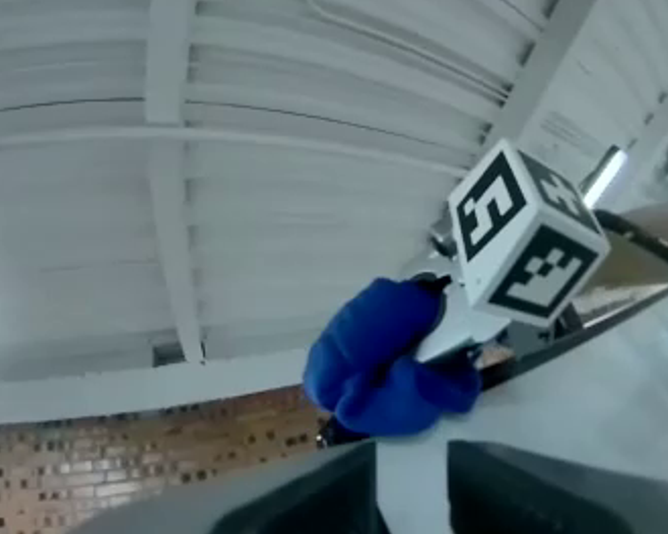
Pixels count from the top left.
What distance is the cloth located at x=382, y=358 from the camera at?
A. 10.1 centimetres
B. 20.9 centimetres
B
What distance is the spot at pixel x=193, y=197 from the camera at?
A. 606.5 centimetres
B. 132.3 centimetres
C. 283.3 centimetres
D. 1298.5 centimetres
B
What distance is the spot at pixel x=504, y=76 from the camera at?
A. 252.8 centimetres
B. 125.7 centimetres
B
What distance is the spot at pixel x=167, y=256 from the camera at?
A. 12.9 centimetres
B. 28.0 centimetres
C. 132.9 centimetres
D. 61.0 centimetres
C
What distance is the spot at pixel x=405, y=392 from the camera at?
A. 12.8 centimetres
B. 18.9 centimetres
B
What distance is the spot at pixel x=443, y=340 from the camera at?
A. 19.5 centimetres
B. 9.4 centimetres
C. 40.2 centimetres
A
